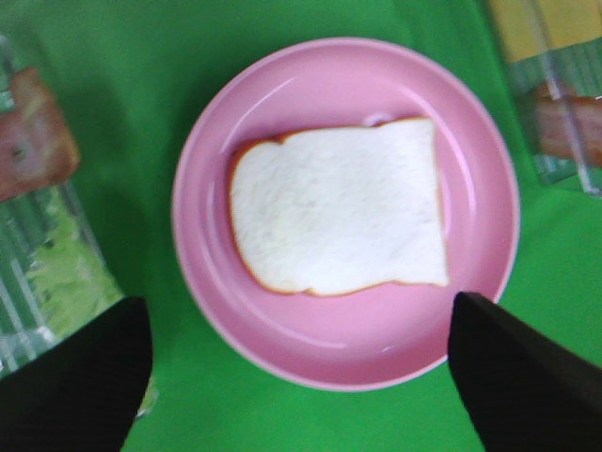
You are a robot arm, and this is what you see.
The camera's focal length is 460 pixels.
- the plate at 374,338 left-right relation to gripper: right
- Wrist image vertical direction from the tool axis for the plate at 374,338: down
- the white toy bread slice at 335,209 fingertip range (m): 0.15
